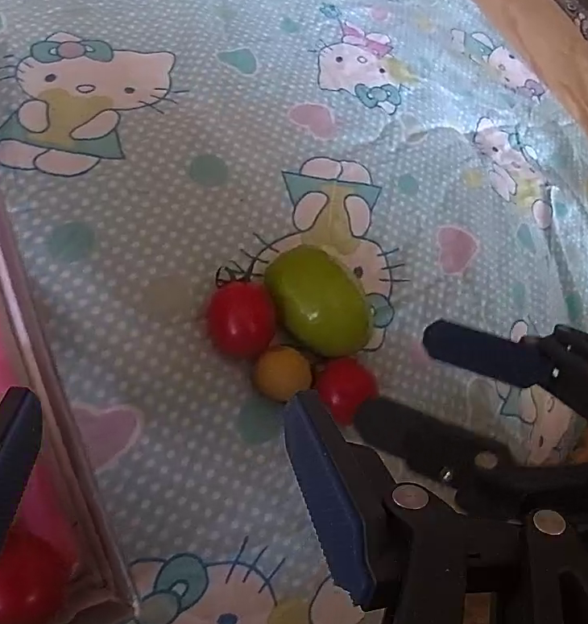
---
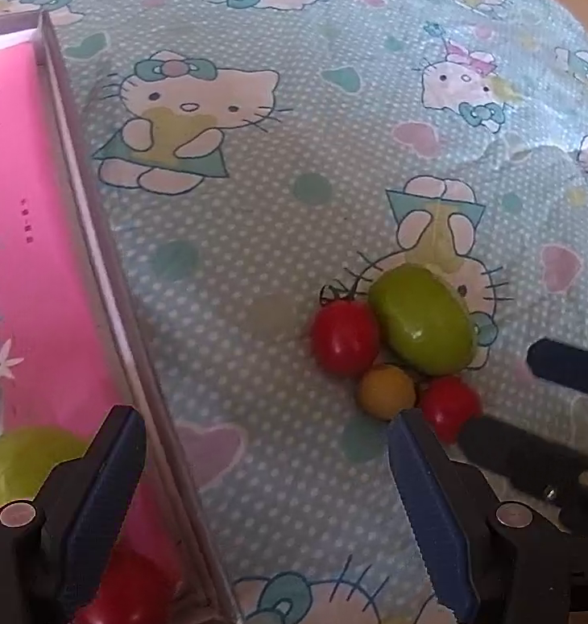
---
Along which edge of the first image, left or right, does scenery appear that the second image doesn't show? right
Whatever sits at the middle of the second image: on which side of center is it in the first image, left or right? left
